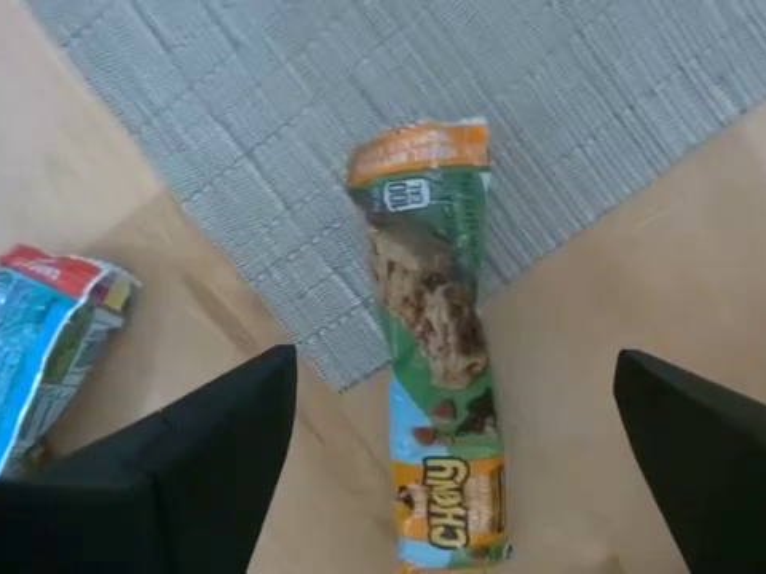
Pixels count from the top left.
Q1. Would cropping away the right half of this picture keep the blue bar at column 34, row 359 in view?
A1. yes

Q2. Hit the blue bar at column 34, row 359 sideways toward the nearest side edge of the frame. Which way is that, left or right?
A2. left

